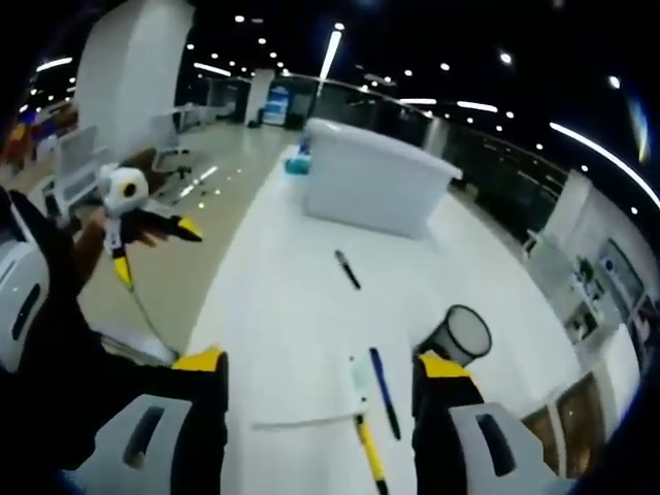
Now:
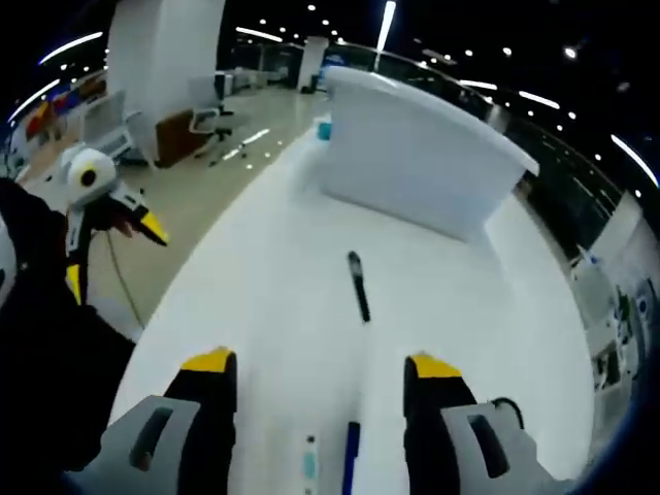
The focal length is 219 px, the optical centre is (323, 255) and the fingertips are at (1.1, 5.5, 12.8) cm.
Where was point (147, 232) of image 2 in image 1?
[184, 234]
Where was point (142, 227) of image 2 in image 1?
[179, 229]
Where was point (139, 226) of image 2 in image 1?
[176, 229]
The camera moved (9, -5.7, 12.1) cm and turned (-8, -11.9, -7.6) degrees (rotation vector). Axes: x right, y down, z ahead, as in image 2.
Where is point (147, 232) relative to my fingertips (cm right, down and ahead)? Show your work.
Same point in image 1: (184, 234)
Lens distortion: too large to triangulate
Estimated depth ≈ 19.6 cm
Right of the camera ≈ -20.7 cm
Down from the camera ≈ -2.7 cm
From the fingertips = (right, down, depth) − fingertips = (-20.7, -2.7, 19.6) − (1.1, 5.5, 12.8) = (-21.8, -8.2, 6.8) cm
If I closed now, would that point be between the fingertips? no
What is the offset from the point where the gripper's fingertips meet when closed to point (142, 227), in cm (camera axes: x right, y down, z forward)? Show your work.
Same point in image 1: (179, 229)
Lens distortion: too large to triangulate
Estimated depth ≈ 19.4 cm
Right of the camera ≈ -21.6 cm
Down from the camera ≈ -3.3 cm
From the fingertips = (right, down, depth) − fingertips = (-21.6, -3.3, 19.4) − (1.1, 5.5, 12.8) = (-22.7, -8.8, 6.6) cm
If I closed now, would that point be between the fingertips? no
